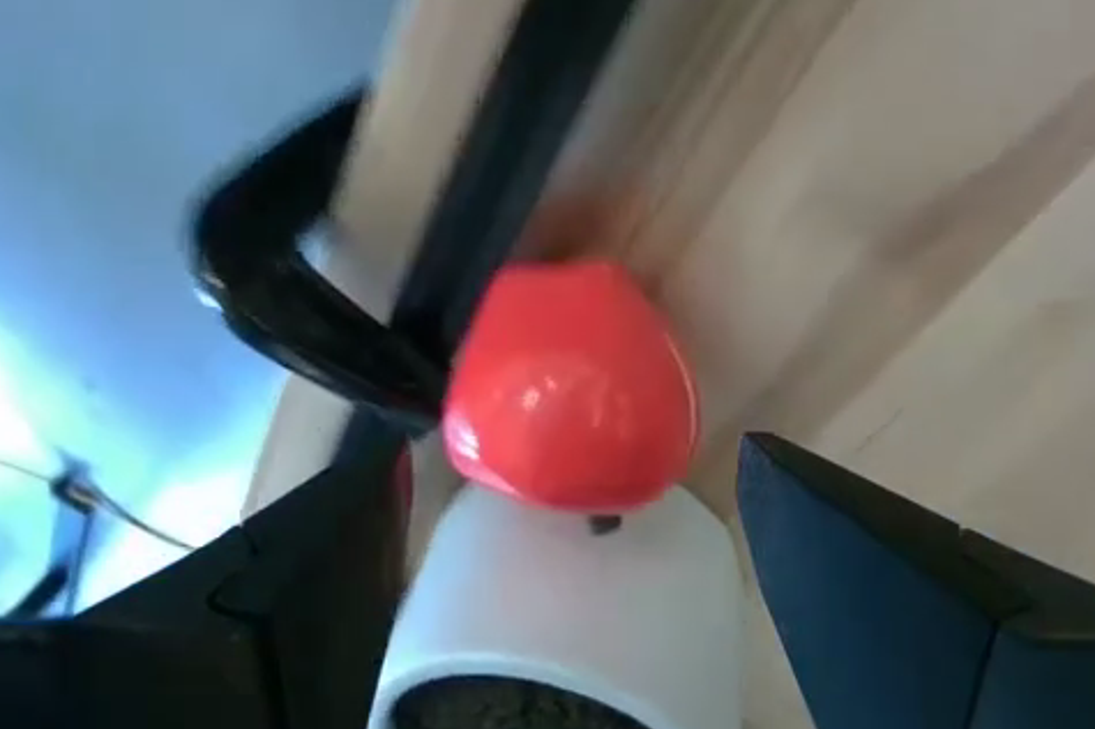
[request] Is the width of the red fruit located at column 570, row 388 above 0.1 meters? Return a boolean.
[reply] false
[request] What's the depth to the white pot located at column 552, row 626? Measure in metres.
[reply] 0.171
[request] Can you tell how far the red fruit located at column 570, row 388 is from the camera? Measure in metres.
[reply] 0.155
